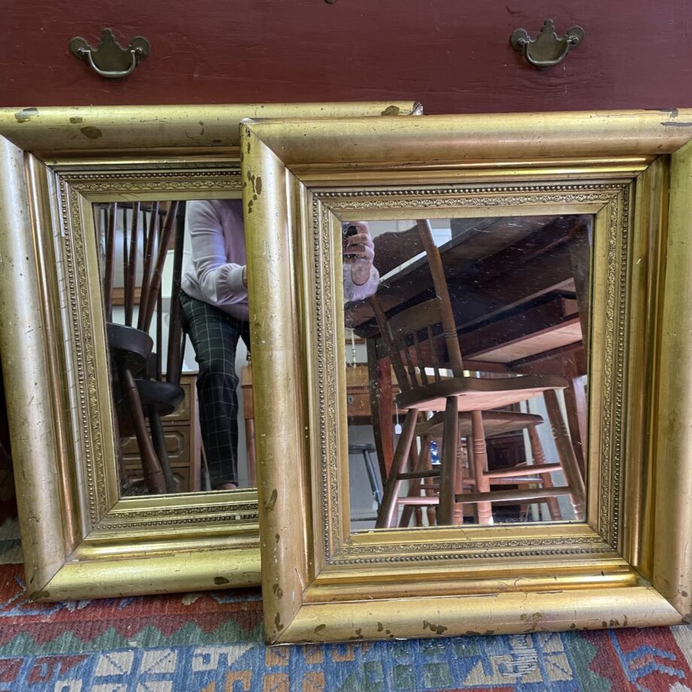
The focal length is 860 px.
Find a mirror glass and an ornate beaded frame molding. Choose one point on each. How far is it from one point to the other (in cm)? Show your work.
Mirror glass: pixel (468, 373), depth ≈ 93.4 cm
Ornate beaded frame molding: pixel (332, 365), depth ≈ 91.1 cm
Offset in the image plane ≈ 14.7 cm
Depth offset = 93.4 - 91.1 = 2.3 cm
Straight-line distance = √(offset in the image plane² + depth offset²) = √(14.7² + 2.3²) = 14.9 cm
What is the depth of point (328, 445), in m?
0.910
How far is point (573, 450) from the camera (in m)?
0.938
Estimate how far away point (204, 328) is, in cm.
98.7
